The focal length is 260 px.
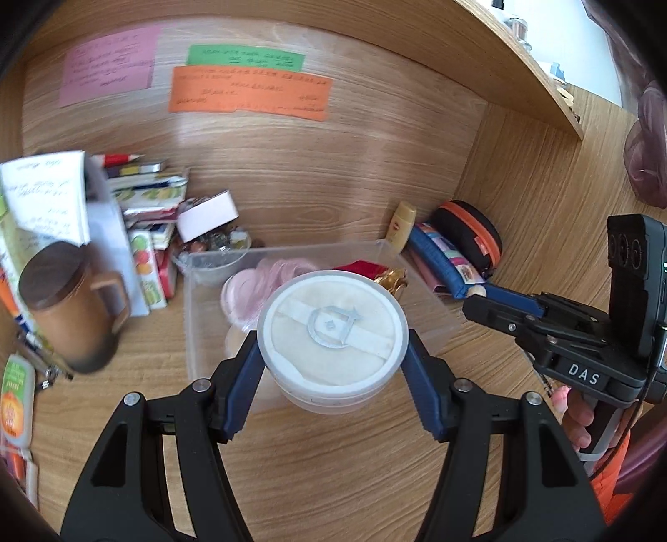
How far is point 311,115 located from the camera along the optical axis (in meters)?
0.302

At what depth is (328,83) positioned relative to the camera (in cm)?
27.7

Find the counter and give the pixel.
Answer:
(334, 479)

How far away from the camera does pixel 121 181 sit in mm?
195

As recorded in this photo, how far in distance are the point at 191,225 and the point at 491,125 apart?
533 mm

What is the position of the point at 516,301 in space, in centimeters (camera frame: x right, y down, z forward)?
(14.2, 2.5, 16.0)

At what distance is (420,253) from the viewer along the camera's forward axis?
1.415 ft

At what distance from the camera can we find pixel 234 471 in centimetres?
15.3

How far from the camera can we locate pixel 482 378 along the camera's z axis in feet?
0.933

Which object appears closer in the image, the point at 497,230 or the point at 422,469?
the point at 422,469

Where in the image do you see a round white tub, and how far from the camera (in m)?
[332,333], 0.103 m

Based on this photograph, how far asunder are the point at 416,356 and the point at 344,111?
33.8cm

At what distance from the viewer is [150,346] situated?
0.220 meters

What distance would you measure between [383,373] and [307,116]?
1.074 ft

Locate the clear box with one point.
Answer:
(420, 287)

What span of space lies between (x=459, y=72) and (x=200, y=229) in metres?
0.423

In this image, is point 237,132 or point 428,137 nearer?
point 237,132

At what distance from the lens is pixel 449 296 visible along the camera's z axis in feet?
1.368

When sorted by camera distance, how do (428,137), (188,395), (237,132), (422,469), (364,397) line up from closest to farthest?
(188,395)
(364,397)
(422,469)
(237,132)
(428,137)

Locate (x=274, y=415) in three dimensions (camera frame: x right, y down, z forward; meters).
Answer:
(-0.054, 0.137, 0.207)
